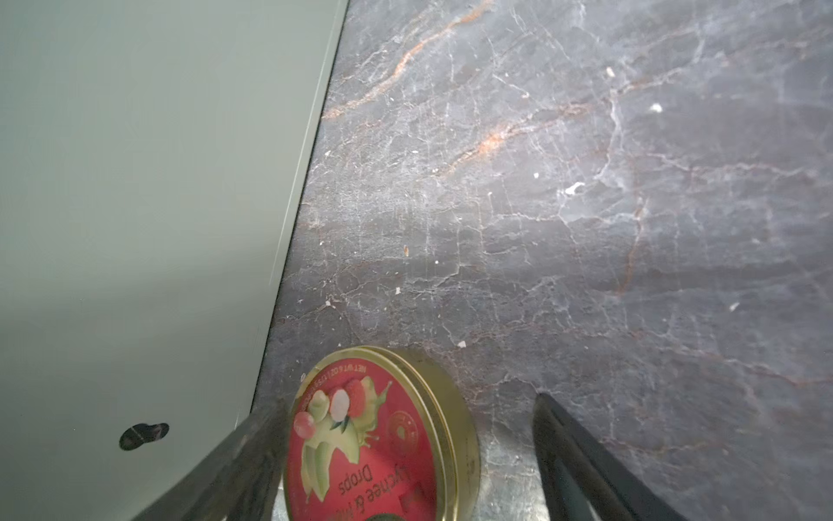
**How far are you from the gold tin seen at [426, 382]? Measure from the fingertips. In centimetres, please.**
4.3 centimetres

